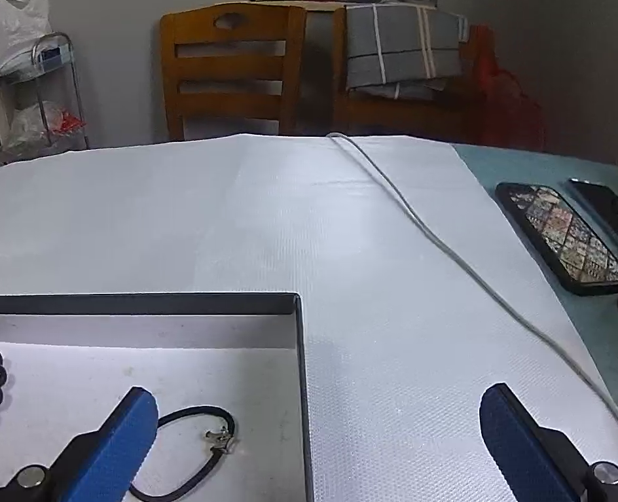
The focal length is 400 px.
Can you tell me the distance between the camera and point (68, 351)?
0.21m

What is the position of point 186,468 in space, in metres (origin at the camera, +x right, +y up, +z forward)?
(-0.057, -0.099, 0.159)

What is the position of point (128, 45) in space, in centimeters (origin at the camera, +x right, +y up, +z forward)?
(-53.1, 61.7, 99.7)

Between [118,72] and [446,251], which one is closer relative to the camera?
[446,251]

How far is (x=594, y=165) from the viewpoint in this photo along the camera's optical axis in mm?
478

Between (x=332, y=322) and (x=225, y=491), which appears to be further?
(x=332, y=322)

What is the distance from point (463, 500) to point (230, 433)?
0.374 ft

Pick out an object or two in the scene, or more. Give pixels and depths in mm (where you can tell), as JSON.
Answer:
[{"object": "grey cable", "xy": [496, 296]}, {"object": "phone", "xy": [562, 238], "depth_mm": 302}]

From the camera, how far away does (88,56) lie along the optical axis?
0.98 metres

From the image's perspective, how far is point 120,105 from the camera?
1113mm

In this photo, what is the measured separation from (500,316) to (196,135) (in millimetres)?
1086

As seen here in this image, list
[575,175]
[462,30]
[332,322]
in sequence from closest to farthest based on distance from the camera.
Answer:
[332,322] < [575,175] < [462,30]

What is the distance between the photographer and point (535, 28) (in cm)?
88.6

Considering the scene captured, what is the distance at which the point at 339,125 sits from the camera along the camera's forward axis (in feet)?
3.37

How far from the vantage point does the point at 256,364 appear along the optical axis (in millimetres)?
210

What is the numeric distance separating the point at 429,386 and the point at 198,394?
123 millimetres

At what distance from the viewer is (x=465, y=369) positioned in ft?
0.69

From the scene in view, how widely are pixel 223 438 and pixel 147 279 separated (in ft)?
0.46
